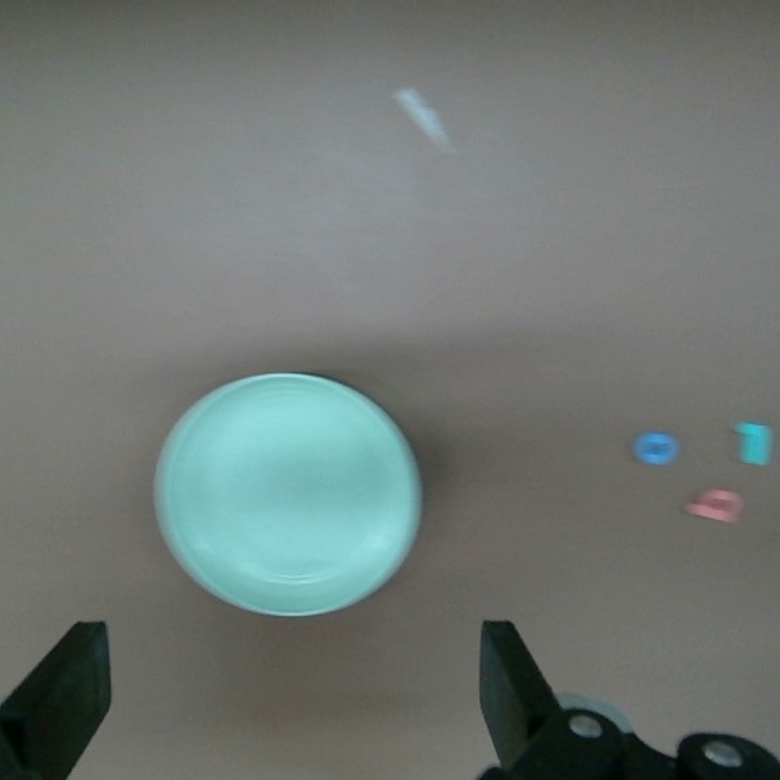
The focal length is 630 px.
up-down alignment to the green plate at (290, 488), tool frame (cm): 4 down
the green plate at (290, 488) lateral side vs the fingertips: left
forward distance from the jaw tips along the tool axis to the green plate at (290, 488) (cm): 33
